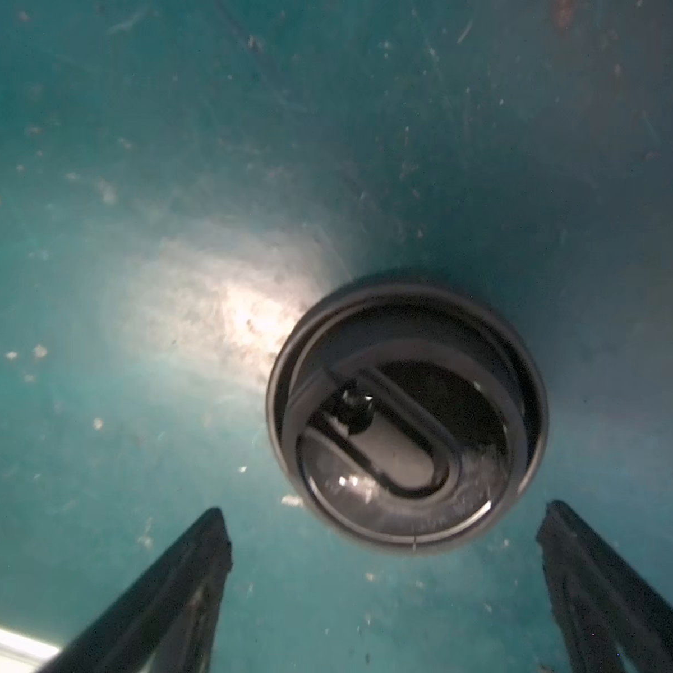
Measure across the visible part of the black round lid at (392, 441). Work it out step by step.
Real size ~ 7.9 cm
Edge pixels: (346, 534), (465, 297)
Size in pixels = sqrt((465 - 346)**2 + (534 - 297)**2) = 265 px
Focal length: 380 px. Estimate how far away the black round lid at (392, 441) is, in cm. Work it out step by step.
Depth = focal length * real size / size in pixels = 380 * 7.9 / 265 = 11.3 cm
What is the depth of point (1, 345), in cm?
13.3
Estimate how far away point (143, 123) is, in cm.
10.8
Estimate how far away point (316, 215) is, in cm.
11.2
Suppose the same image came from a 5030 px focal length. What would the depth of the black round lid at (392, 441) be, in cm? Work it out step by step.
Depth = focal length * real size / size in pixels = 5030 * 7.9 / 265 = 150.0 cm
